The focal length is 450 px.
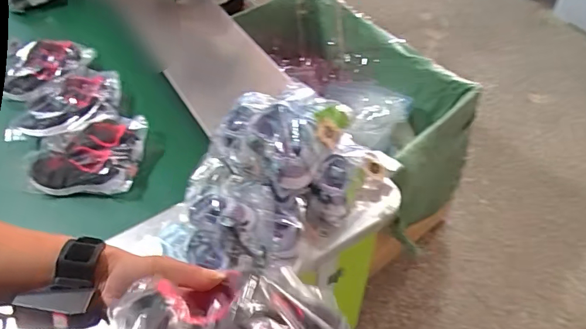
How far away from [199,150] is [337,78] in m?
0.712

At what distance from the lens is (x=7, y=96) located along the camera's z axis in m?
1.074

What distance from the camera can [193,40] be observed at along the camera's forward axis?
1.408 m

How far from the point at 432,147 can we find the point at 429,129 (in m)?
0.050

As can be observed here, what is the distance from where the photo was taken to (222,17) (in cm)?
129.4

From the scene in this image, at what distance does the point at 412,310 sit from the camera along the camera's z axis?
4.643 ft

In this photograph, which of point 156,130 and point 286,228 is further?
point 156,130

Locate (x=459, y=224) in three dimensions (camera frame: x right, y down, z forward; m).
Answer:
(0.597, 0.215, 1.612)

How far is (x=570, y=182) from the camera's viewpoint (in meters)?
1.746

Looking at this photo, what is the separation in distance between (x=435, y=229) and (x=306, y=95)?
38.17 inches

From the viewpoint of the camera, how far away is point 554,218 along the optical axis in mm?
1635

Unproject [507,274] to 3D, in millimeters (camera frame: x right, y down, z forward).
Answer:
(718, 367, 1503)

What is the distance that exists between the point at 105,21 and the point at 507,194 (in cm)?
148.7

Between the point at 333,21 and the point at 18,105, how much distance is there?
2.989 ft

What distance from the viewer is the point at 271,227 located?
74.3 cm

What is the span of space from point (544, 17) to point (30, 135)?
7.734 ft

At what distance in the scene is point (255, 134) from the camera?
77.9cm

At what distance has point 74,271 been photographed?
41.7cm

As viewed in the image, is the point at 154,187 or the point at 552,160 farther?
the point at 552,160

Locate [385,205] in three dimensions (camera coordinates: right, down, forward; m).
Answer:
(0.173, 0.076, 0.842)

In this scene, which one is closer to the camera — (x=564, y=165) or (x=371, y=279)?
(x=371, y=279)

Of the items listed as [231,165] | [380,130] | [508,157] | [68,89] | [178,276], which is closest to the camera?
[178,276]

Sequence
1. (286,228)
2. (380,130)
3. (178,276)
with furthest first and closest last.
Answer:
1. (380,130)
2. (286,228)
3. (178,276)
